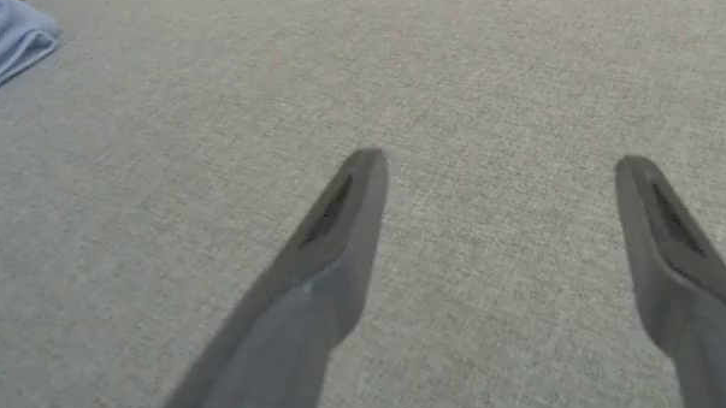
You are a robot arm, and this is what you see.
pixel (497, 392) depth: 0.135 meters
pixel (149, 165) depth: 0.238 meters
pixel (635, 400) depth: 0.123 meters
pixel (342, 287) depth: 0.091 meters
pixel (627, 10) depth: 0.233 meters
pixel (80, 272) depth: 0.206 meters
